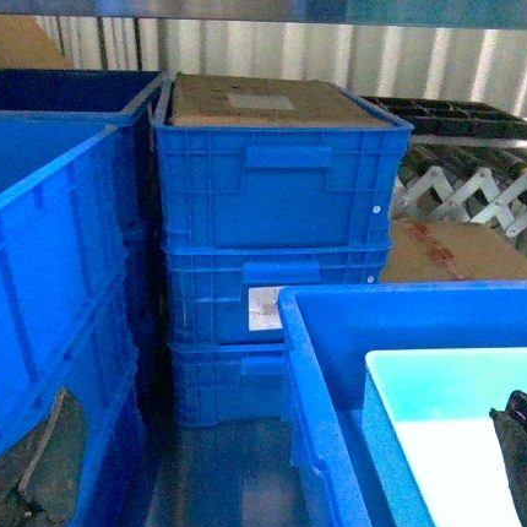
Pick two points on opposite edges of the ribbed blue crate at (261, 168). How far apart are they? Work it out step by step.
Actual span ≈ 29.5 cm
Edge pixels: (160, 163), (395, 175)
Apparent span = sqrt((395 - 160)^2 + (175 - 163)^2) = 235 px
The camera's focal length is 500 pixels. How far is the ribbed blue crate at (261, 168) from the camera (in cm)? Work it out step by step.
Depth = focal length * actual span / apparent span = 500 * 29.5 / 235 = 62.8 cm
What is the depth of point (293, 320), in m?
0.479
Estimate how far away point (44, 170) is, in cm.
41.0
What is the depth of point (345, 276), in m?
0.692
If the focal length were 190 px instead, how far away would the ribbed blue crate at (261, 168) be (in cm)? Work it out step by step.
Depth = focal length * actual span / apparent span = 190 * 29.5 / 235 = 23.9 cm
